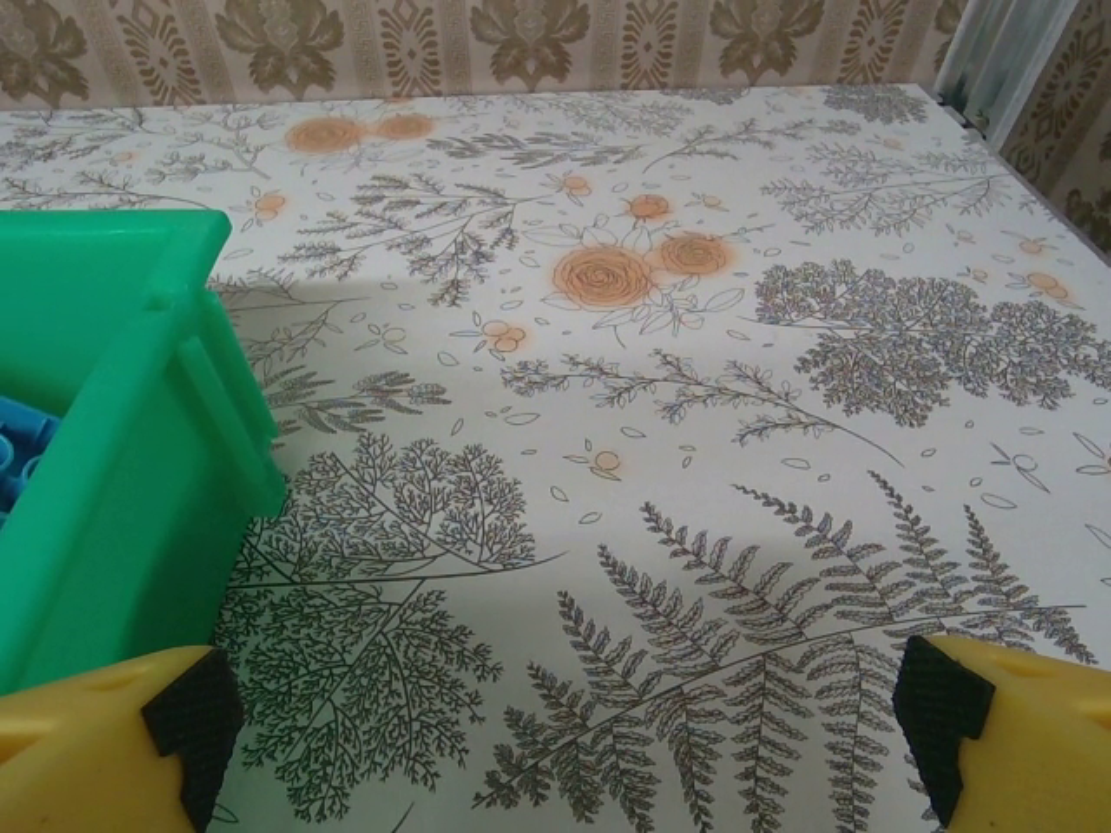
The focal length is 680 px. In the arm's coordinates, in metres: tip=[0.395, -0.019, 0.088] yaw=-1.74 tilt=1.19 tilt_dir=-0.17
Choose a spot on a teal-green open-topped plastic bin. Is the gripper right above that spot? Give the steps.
Teal-green open-topped plastic bin: pixel (122, 533)
Going straight down, the gripper lands at: (565, 810)
Gap right in the picture ≈ -0.084 m
Gap up in the picture ≈ 0.033 m
Picture right, in the arm's axes = (cos(yaw), sin(yaw)) = (cos(-1.74), sin(-1.74)) = (-0.168, -0.986)
Picture up, in the arm's axes = (-sin(yaw), cos(yaw)) = (0.986, -0.168)
Move = gap right * picture right + gap up * picture up = -0.084 * (-0.168, -0.986) + 0.033 * (0.986, -0.168) = (0.047, 0.077) m
Target = tip + move = (0.395, -0.019) + (0.047, 0.077) = (0.442, 0.058) m
Distance to move = sqrt(0.047^2 + 0.077^2) = 0.090 m
Lined up (within 0.02 m)? 0.090 >= 0.02, so no
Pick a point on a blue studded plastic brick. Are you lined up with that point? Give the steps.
Blue studded plastic brick: pixel (28, 429)
Going straight down, the gripper lands at: (565, 810)
Gap right in the picture ≈ -0.135 m
Gap up in the picture ≈ 0.077 m
Picture right, in the arm's axes = (cos(yaw), sin(yaw)) = (cos(-1.74), sin(-1.74)) = (-0.168, -0.986)
Picture up, in the arm's axes = (-sin(yaw), cos(yaw)) = (0.986, -0.168)
Move = gap right * picture right + gap up * picture up = -0.135 * (-0.168, -0.986) + 0.077 * (0.986, -0.168) = (0.099, 0.120) m
Target = tip + move = (0.395, -0.019) + (0.099, 0.120) = (0.494, 0.101) m
Distance to move = sqrt(0.099^2 + 0.120^2) = 0.156 m
Lined up (within 0.02 m)? 0.156 >= 0.02, so no
